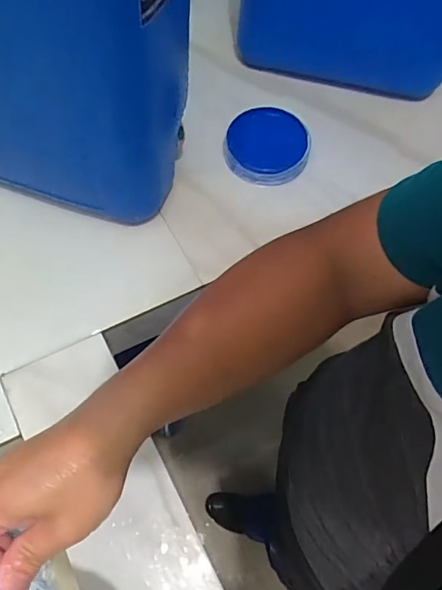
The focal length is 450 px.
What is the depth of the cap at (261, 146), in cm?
64.5
